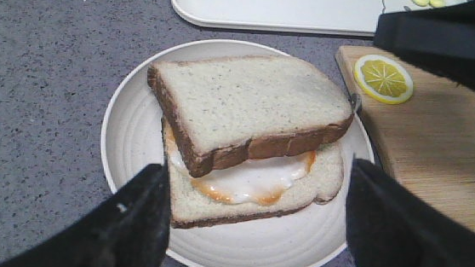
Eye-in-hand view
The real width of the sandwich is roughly fourteen centimetres.
